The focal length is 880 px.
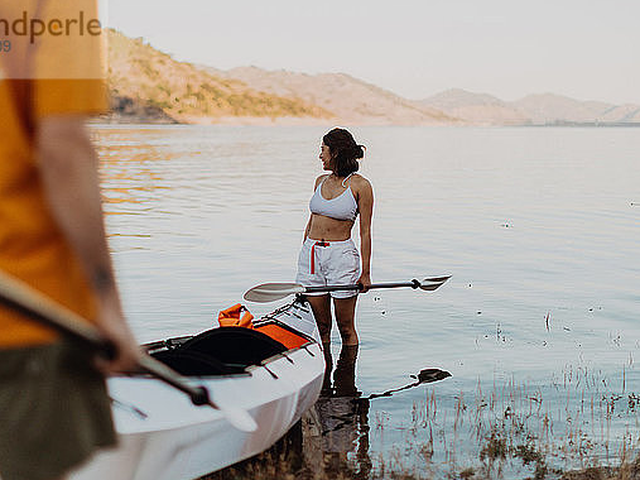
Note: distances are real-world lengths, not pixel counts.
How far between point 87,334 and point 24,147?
1.43 feet

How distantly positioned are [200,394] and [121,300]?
37cm

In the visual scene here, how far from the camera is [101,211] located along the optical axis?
6.39 ft

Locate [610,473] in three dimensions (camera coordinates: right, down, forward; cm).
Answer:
(187, 150, 576)

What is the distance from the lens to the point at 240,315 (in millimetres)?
7310

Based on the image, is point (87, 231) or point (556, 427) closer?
point (87, 231)

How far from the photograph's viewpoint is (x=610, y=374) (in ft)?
30.6

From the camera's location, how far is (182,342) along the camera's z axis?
606 cm

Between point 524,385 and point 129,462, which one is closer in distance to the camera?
point 129,462

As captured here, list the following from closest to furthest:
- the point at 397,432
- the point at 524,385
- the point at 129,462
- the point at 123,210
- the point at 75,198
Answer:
the point at 75,198, the point at 129,462, the point at 397,432, the point at 524,385, the point at 123,210

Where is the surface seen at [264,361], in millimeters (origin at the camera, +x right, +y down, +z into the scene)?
(-359, 786, 5697)

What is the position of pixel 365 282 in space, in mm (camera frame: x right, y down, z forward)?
(424, 396, 8280)

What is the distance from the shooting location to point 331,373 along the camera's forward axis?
861cm

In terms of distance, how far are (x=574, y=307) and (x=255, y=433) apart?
923 cm

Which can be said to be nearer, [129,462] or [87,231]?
[87,231]

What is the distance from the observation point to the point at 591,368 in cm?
961

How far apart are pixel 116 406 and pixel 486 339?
7218mm

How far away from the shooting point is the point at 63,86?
1.88 meters

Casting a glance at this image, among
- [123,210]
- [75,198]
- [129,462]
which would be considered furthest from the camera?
[123,210]

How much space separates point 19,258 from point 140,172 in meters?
42.8

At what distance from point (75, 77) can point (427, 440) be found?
5558mm

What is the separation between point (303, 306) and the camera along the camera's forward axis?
26.5 feet

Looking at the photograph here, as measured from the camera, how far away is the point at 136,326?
11.4 m
